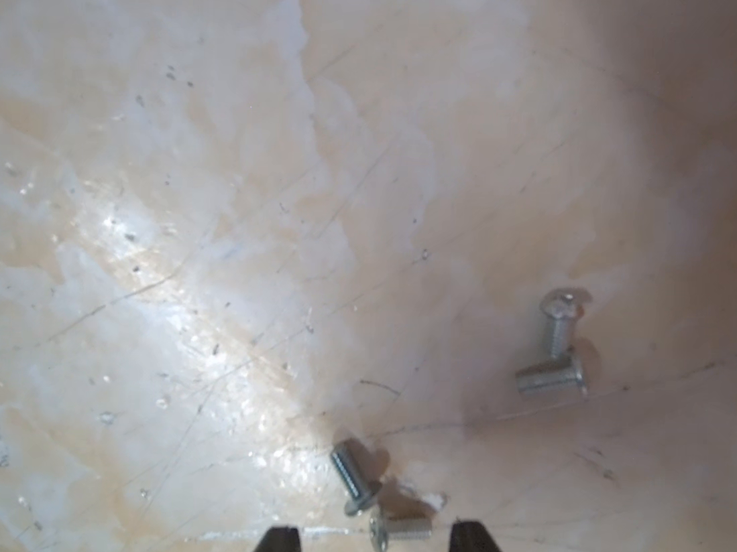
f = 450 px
**Does the gap between the lens and pixel 229,377 exceed 0.05 m? Write 1 for yes and 0 for no.**
1

**Is pixel 53,181 less than 0.18 m from the camera? Write 1 for yes and 0 for no.**
1

**Depth to pixel 239,97, please. Measure in m.**
0.099 m

**Give me the range from the camera to pixel 557,1. Measure in m.**
0.096 m

